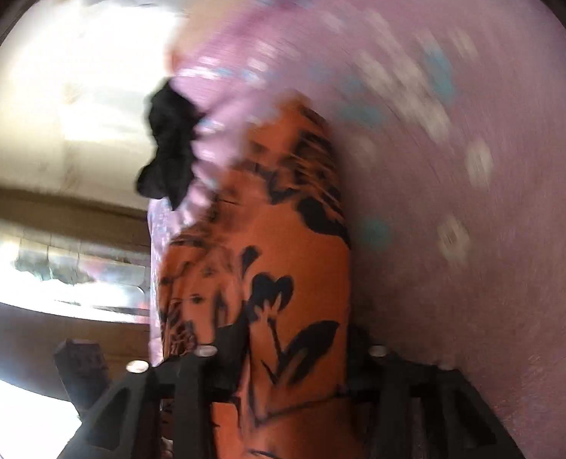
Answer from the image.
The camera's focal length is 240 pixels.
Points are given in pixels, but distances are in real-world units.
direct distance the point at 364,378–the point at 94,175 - 1369 mm.
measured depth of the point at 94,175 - 912 mm.
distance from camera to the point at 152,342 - 531 mm.
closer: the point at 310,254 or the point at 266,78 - The point at 310,254.
